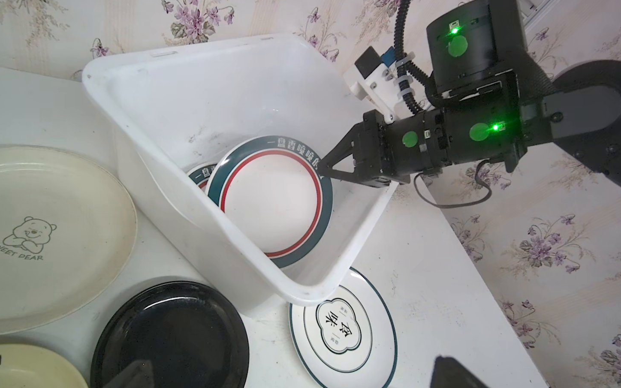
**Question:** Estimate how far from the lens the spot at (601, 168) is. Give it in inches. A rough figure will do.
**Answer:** 9 in.

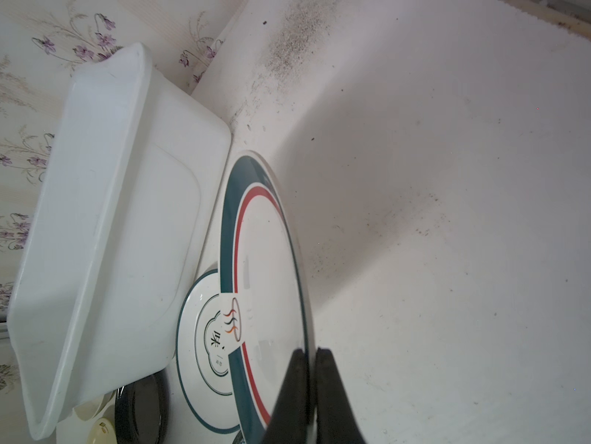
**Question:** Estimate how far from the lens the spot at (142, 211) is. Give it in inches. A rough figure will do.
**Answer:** 12 in.

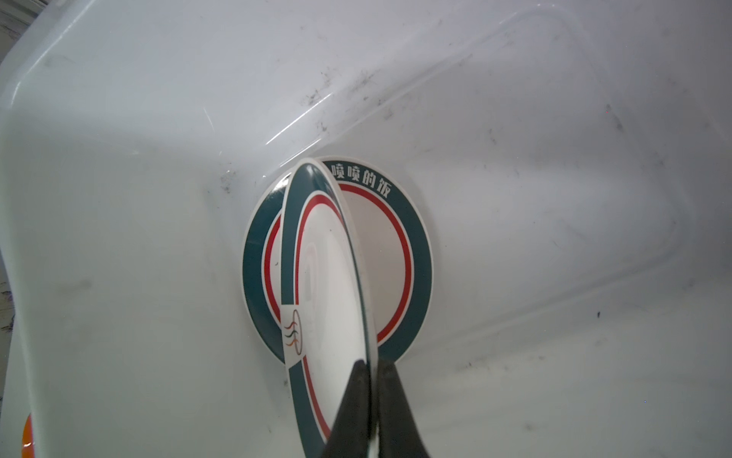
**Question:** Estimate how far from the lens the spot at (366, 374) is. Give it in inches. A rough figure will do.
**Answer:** 3 in.

